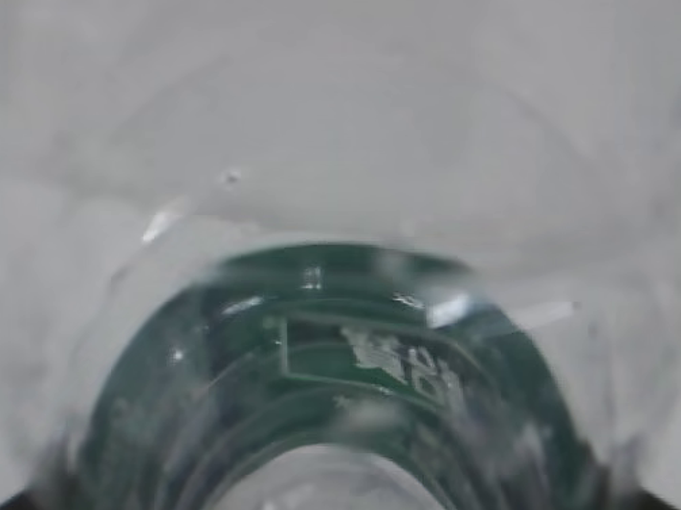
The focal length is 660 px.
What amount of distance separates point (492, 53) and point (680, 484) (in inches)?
8.52

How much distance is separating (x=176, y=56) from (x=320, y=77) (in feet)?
0.249

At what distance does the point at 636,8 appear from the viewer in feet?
1.094

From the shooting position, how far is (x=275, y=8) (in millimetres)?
335

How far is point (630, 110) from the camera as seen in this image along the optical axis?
357 mm

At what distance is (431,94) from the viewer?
351 millimetres

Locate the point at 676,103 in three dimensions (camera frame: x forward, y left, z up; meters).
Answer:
(0.355, -0.176, 0.080)

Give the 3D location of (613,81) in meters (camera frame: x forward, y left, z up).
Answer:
(0.350, -0.142, 0.090)

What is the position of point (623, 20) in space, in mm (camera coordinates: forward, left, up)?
(336, -141, 117)

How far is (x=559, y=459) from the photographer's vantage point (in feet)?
0.286

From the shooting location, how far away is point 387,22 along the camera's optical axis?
1.106 feet

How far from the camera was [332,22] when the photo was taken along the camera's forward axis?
337 millimetres

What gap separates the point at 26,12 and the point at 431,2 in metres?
0.206

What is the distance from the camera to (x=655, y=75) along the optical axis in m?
0.347

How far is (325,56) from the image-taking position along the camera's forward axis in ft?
1.126
